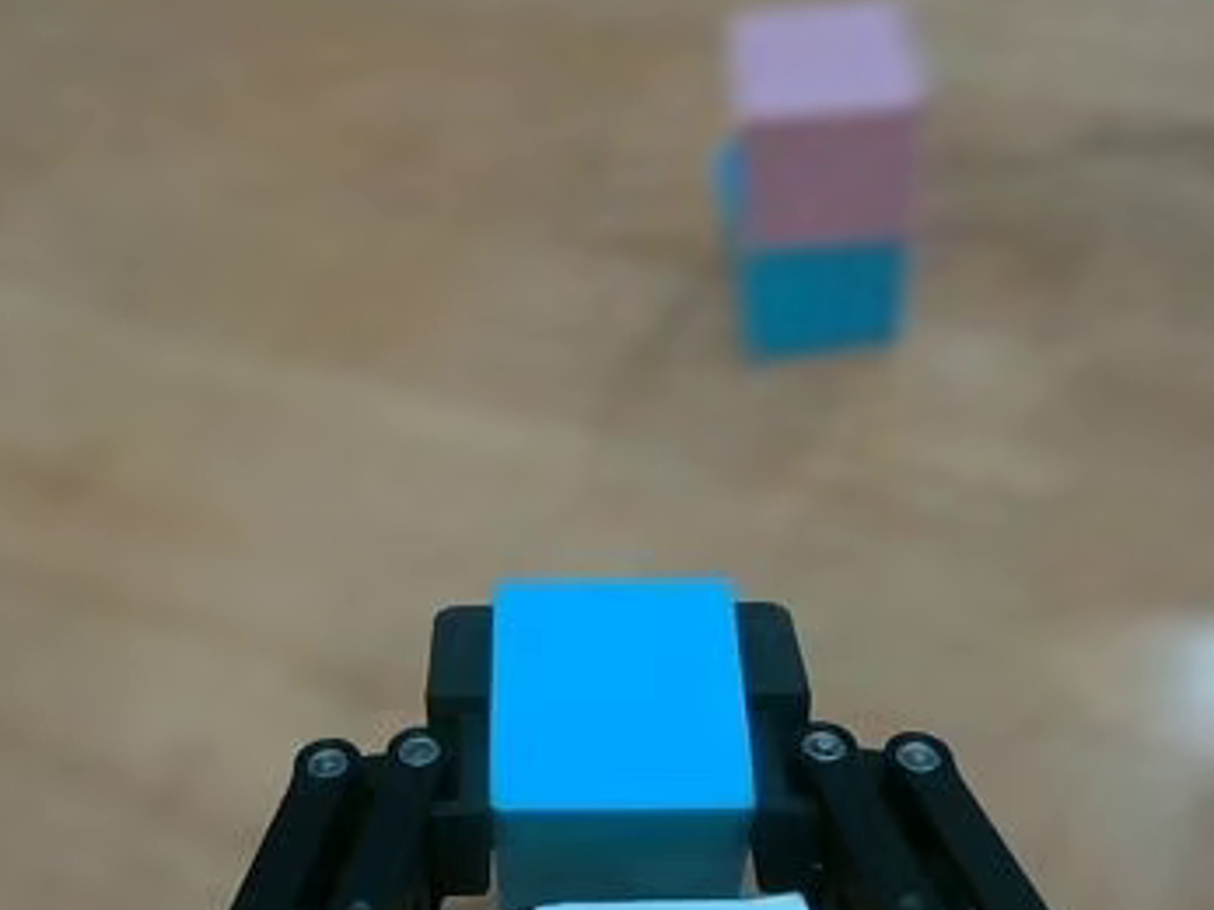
What is the maximum extent of the pink block near x=827, y=78? Tell me briefly. Roughly 41 mm.
Do you know how wide the pink block near x=827, y=78 is? Tell me briefly. The pink block near x=827, y=78: about 29 mm.
What depth would a depth sensor at the camera report for the blue block near x=617, y=691? Tell me briefly. Depth: 156 mm.
How far are the blue block near x=617, y=691 and the pink block near x=827, y=78 from each other? Tell me briefly. Just about 113 mm.
